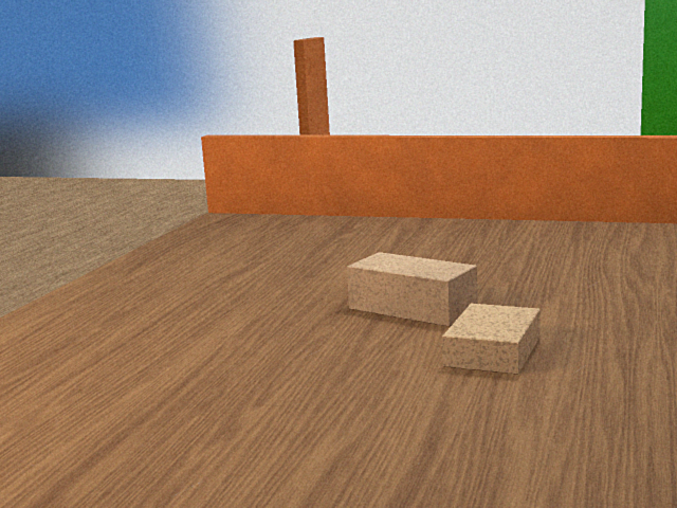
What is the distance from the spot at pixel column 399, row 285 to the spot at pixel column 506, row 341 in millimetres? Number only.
167
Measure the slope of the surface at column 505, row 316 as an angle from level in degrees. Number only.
0
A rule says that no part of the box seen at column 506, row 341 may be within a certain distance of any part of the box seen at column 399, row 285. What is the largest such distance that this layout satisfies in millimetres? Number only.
24
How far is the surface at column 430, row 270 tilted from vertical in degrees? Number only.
90
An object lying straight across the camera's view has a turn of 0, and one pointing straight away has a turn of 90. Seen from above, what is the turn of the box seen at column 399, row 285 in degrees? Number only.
36
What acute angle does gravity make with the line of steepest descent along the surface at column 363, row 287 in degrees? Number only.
0
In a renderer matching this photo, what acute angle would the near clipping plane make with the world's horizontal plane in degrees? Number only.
75
